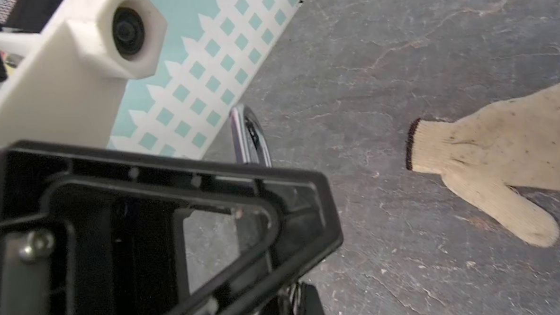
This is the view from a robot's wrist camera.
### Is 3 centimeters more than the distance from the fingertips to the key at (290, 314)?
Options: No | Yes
Yes

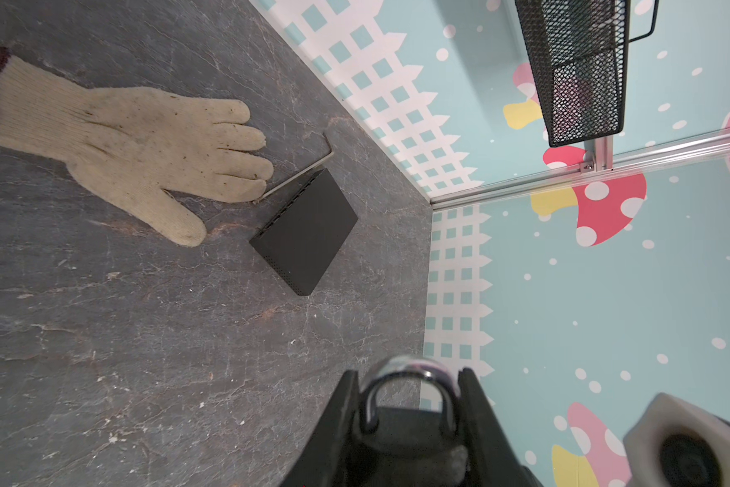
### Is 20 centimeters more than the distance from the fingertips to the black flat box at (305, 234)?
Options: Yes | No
No

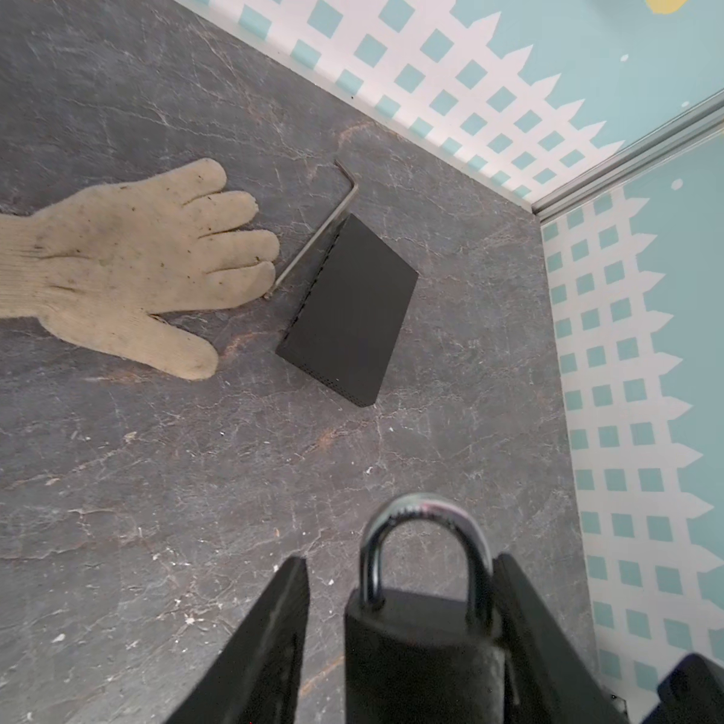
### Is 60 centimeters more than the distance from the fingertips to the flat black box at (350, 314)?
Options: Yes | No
Yes

